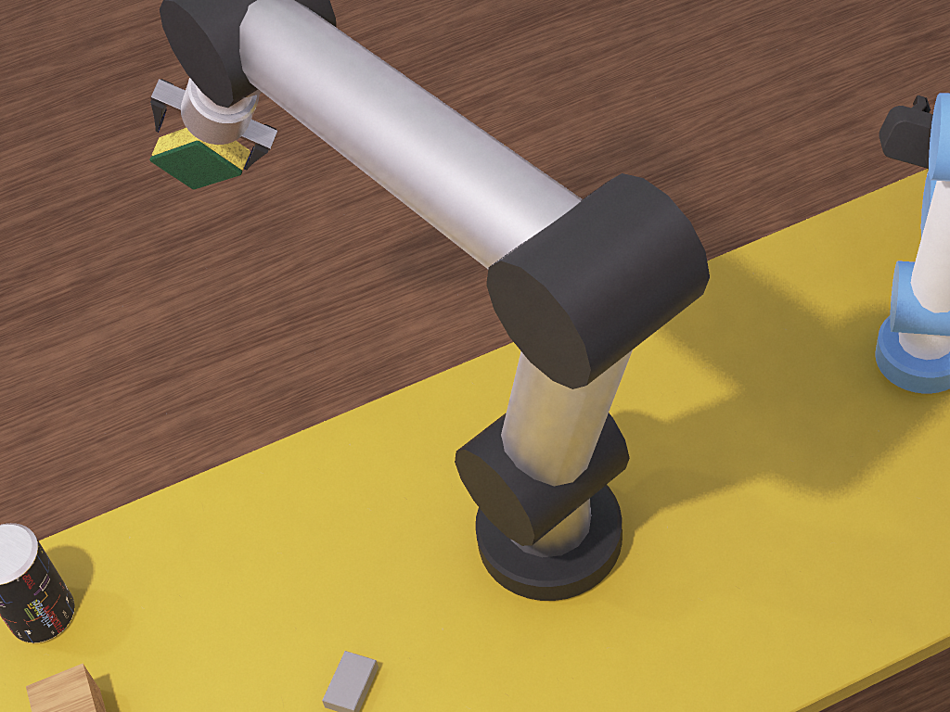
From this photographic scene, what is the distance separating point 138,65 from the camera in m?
3.091

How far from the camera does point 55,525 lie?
2407mm

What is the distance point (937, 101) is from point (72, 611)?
3.064 feet

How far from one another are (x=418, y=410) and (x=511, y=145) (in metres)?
1.331

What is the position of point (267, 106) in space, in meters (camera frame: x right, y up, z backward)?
(-0.409, 0.494, -2.977)

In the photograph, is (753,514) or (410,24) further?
(410,24)

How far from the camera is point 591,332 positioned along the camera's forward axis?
1021mm

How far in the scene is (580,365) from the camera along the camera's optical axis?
3.426 feet

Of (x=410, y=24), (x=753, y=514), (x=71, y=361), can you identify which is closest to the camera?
(x=753, y=514)

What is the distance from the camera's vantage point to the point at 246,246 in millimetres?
2747

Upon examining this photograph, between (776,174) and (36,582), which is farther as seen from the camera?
(776,174)

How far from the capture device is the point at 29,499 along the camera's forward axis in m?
2.443

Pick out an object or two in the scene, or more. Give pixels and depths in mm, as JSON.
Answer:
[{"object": "sponge", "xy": [198, 158], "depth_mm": 1616}]

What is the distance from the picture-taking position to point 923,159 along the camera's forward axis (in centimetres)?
159.4

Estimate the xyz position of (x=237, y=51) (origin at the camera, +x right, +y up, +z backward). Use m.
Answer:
(-0.206, 0.265, -1.311)

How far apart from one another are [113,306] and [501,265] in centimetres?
176.5

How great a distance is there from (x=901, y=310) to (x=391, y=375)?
1.194m

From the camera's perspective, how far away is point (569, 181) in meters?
2.771
